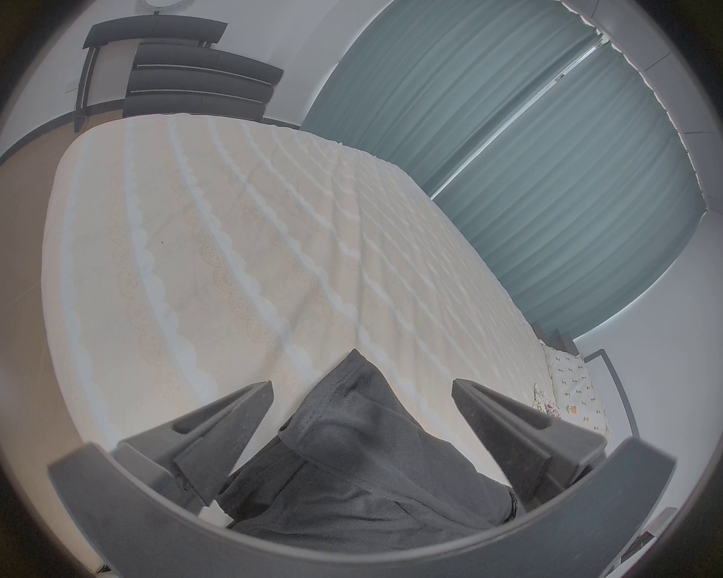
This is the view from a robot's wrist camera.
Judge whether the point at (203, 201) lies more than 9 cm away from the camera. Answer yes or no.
Yes.
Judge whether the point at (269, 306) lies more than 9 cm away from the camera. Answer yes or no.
Yes.
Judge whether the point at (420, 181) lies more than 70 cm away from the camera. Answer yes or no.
Yes.
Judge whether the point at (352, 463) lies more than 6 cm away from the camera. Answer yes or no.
Yes.
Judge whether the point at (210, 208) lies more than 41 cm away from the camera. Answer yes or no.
No.
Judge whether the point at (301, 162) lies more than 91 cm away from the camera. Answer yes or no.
No.
